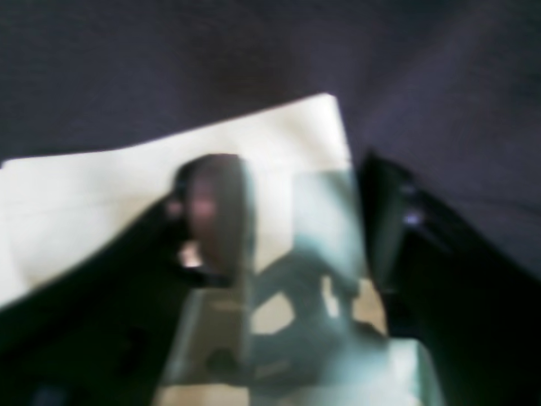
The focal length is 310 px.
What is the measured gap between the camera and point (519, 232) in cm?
10.7

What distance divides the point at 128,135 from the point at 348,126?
3.29 inches

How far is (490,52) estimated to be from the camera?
0.099m

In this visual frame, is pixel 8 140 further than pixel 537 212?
Yes

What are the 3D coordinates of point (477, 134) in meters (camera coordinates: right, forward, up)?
(0.075, 0.105, 0.025)

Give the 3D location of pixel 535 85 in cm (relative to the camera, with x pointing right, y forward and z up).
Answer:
(9.2, 9.8, 4.1)

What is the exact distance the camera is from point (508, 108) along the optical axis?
10.1 centimetres

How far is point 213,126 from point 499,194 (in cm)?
10.8

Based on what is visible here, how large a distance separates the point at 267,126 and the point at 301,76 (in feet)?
0.078

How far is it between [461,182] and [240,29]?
9.8 centimetres

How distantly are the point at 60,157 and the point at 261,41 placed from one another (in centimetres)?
8.6

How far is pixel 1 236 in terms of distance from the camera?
0.123 metres

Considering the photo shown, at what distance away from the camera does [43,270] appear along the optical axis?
0.121 metres

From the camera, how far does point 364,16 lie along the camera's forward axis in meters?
0.104

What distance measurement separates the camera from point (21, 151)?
13.2cm

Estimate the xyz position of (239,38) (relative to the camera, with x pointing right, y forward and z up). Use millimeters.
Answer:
(-11, 113, 59)

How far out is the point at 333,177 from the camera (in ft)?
0.329

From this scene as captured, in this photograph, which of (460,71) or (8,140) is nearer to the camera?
(460,71)

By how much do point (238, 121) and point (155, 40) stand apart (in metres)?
0.044

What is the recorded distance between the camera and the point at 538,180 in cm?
10.3
